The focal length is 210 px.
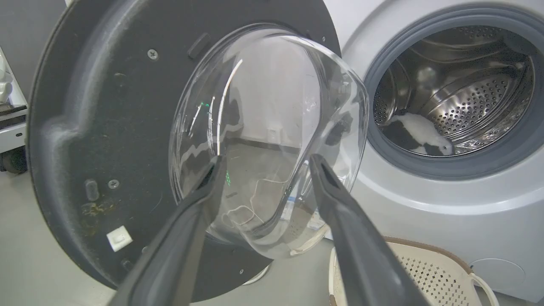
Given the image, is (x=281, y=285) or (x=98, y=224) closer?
(x=98, y=224)

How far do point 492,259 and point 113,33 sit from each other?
783 mm

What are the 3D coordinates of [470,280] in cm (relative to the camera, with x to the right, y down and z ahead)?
(42.4, 28.0, 40.9)

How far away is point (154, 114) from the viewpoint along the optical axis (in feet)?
0.58

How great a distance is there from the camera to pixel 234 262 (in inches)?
11.87

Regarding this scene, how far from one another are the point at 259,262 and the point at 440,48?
0.78 metres

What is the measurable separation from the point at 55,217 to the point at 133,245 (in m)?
0.06

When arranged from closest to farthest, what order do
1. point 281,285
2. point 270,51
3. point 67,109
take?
point 67,109 → point 270,51 → point 281,285

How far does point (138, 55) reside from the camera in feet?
0.52

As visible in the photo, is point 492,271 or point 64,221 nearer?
point 64,221

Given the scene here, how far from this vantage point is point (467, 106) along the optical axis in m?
0.64

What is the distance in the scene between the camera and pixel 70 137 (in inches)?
5.65

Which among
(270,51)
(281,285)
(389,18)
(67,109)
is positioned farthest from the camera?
(281,285)

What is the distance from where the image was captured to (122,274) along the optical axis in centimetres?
18.5

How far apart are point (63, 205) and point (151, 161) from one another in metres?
0.07

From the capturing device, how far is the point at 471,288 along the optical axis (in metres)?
0.40

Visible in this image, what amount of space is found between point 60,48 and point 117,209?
0.13 m

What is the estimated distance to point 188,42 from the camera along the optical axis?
183 mm

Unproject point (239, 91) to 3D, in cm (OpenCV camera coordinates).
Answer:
(-3.1, -5.8, 21.0)

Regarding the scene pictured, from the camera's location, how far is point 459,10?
12.67 inches

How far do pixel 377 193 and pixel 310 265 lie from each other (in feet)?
1.00

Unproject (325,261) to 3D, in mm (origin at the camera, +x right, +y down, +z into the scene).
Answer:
(170, 348, 634)
